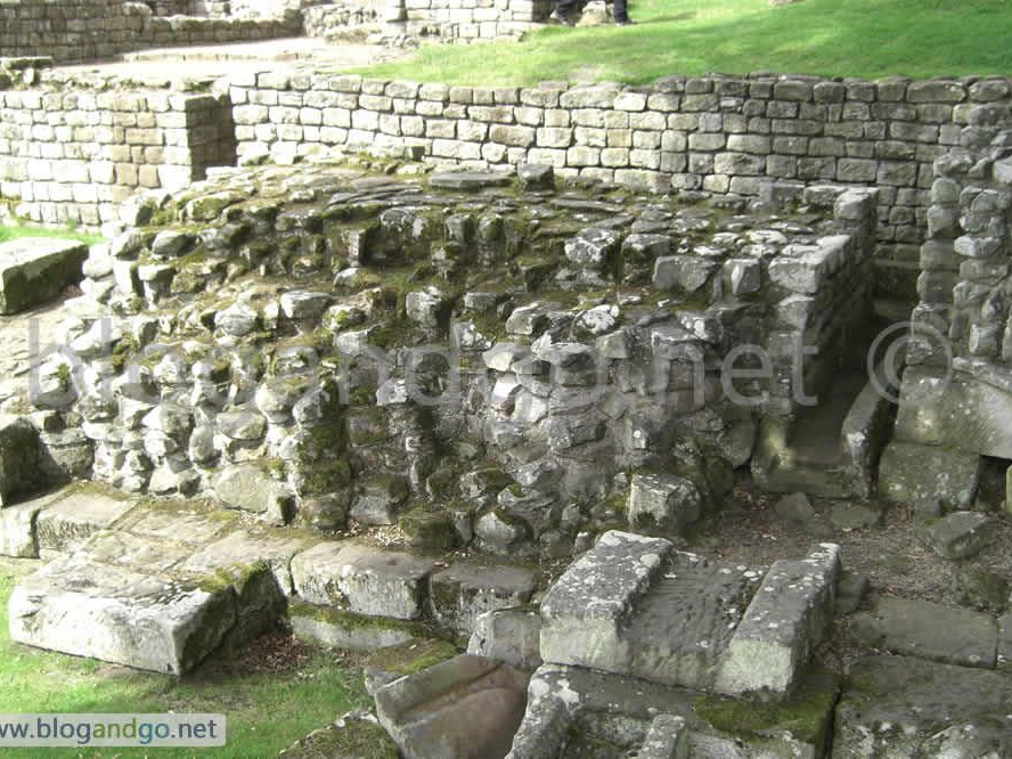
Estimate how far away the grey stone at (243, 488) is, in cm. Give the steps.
Edge pixels: (212, 487), (275, 487)
Physical size: about 33.5 cm
Size in the image = 275 - 212 = 63 px
Focal length: about 1140 px
Depth = focal length * physical size / size in the image = 1140 * 33.5 / 63 = 606.2 cm
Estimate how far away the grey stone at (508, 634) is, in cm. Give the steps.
Edge pixels: (468, 639), (539, 639)
Physical size: about 28.5 cm
Size in the image = 539 - 468 = 71 px
Depth = focal length * physical size / size in the image = 1140 * 28.5 / 71 = 457.6 cm
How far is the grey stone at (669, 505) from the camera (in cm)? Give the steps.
Edge pixels: (626, 504), (702, 504)
Physical size: about 34.4 cm
Size in the image = 702 - 626 = 76 px
Depth = focal length * physical size / size in the image = 1140 * 34.4 / 76 = 516.0 cm
